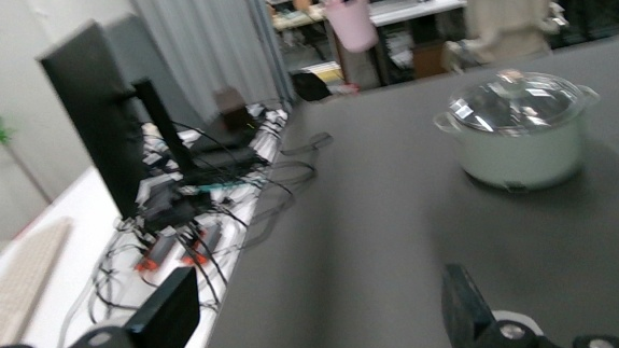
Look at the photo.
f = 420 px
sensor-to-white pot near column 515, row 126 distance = 73 centimetres
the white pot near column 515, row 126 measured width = 26 centimetres
